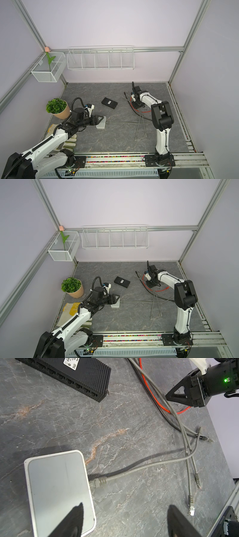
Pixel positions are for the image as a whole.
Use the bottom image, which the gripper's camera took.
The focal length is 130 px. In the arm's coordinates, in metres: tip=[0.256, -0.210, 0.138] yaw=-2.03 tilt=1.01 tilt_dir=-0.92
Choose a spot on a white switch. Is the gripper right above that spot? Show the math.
White switch: pixel (57, 485)
Spot straight below the gripper: (70, 506)
Gap right in the picture ≈ -0.024 m
Gap up in the picture ≈ 0.025 m
Picture right, in the arm's axes = (cos(yaw), sin(yaw)) = (cos(-2.03), sin(-2.03)) = (-0.443, -0.896)
Picture up, in the arm's axes = (-sin(yaw), cos(yaw)) = (0.896, -0.443)
Move = gap right * picture right + gap up * picture up = -0.024 * (-0.443, -0.896) + 0.025 * (0.896, -0.443) = (0.033, 0.010) m
Goal = tip + move = (0.256, -0.210) + (0.033, 0.010) = (0.289, -0.200) m
Distance to move = sqrt(0.033^2 + 0.010^2) = 0.034 m
Lined up (within 0.02 m)? 0.034 >= 0.02, so no
